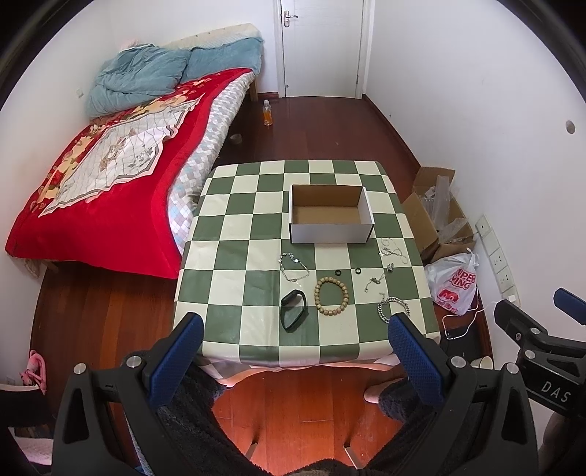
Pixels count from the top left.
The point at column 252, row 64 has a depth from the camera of 57.9 inches.
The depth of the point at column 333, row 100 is 81.2 inches.
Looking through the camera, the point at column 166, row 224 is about 22.6 inches away.
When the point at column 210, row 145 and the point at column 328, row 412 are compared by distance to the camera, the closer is the point at column 328, row 412.
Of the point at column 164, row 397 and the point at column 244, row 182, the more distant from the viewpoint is the point at column 244, row 182.
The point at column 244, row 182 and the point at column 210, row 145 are 12.6 inches apart.
